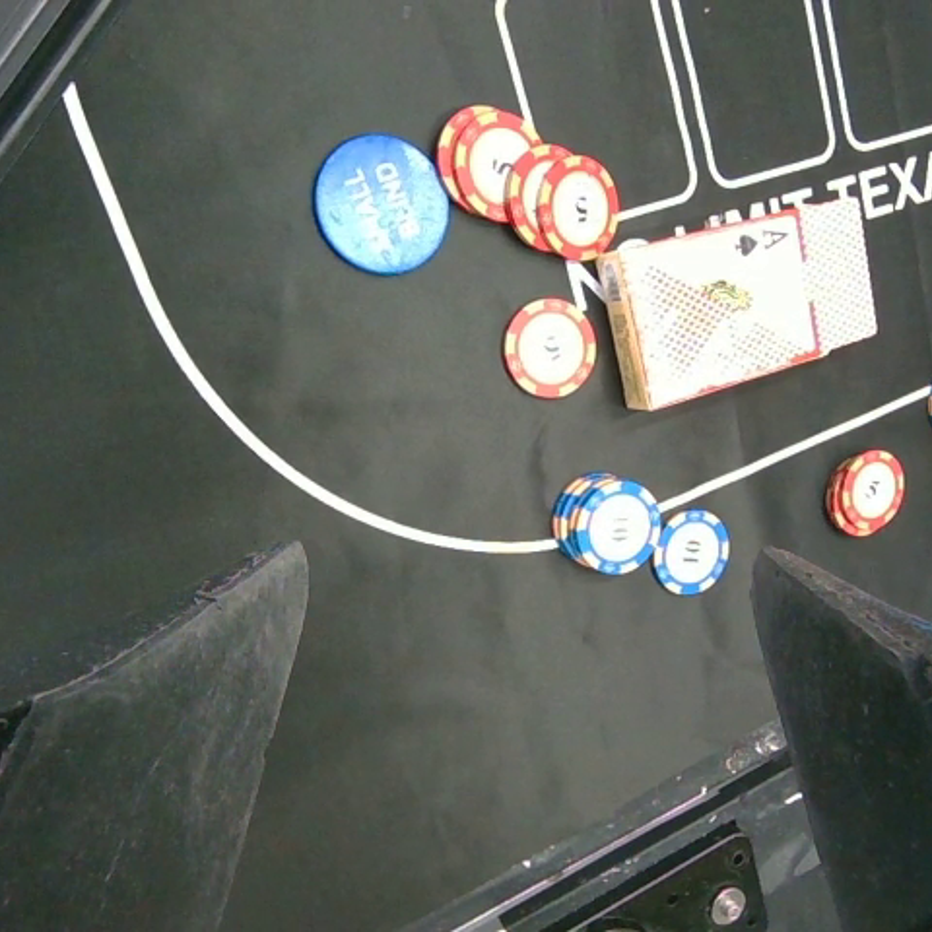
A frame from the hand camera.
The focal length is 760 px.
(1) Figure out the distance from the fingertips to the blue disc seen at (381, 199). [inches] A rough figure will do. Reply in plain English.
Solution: 7 inches, roughly.
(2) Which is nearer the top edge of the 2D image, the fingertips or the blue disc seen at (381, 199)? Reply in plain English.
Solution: The blue disc seen at (381, 199) is closer to the top edge than the fingertips.
